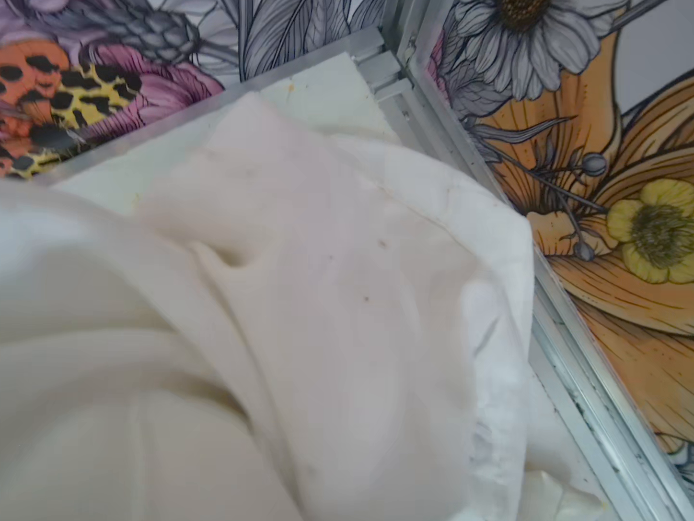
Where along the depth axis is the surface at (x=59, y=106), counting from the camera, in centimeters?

21.1 centimeters.

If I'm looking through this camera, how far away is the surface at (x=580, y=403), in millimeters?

259 millimeters.

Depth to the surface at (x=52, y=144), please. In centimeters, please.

22.9 centimeters.

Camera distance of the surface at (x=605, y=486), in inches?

9.0 inches.

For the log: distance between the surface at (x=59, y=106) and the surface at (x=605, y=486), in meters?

0.445 meters.

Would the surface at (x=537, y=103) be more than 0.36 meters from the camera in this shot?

No.

